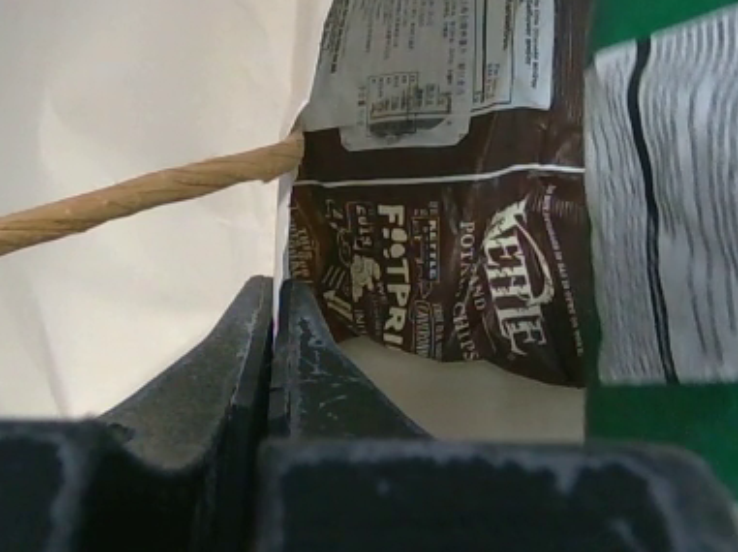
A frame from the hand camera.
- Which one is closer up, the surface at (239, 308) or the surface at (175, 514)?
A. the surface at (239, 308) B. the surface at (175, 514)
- B
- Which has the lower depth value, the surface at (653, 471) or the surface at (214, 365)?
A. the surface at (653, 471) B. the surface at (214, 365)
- A
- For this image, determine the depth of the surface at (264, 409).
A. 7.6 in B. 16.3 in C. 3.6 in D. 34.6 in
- C
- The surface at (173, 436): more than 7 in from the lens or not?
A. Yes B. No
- B
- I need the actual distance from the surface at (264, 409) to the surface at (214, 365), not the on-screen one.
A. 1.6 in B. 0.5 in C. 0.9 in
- B
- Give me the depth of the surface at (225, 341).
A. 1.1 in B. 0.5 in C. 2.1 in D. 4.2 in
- D
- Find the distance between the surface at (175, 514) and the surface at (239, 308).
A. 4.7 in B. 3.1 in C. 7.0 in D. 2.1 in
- B
